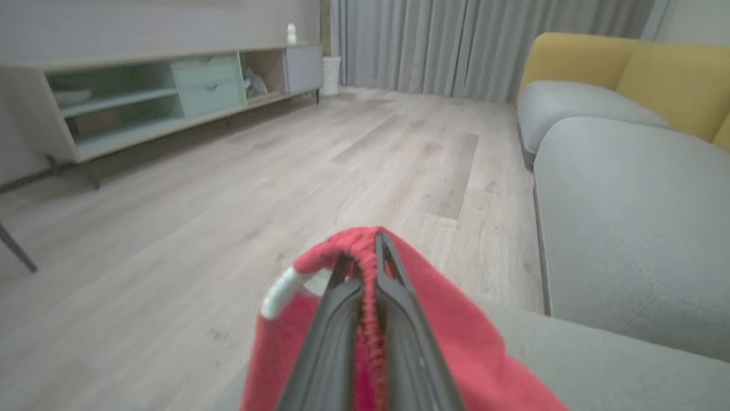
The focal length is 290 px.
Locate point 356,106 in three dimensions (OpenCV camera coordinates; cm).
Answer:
(-7.2, -90.8, 273.5)

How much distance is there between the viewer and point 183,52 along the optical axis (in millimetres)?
1475

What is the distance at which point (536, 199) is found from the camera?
3.960ft

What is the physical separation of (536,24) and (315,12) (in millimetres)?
2145

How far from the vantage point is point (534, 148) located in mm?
1510

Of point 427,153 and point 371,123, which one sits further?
point 371,123

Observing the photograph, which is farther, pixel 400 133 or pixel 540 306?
pixel 400 133

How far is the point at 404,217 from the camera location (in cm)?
114.9

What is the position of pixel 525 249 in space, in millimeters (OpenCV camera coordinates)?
(557, 154, 993)

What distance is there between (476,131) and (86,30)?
7.649ft

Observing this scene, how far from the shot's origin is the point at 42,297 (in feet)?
2.469

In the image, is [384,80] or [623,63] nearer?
[623,63]

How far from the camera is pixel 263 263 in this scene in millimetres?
900

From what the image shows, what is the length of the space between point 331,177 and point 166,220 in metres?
0.698

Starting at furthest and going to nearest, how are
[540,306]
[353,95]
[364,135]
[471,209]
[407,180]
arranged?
[353,95]
[364,135]
[407,180]
[471,209]
[540,306]

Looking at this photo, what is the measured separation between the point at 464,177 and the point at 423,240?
59.8 centimetres

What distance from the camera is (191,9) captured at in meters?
1.828

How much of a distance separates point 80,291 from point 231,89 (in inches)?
55.26

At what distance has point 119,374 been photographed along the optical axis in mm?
589

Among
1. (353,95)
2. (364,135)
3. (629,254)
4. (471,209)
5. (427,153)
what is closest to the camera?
(629,254)

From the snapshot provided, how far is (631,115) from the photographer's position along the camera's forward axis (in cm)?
129.0

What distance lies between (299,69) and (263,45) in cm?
36.0

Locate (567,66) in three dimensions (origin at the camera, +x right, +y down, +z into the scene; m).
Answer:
(1.507, -1.031, 2.153)
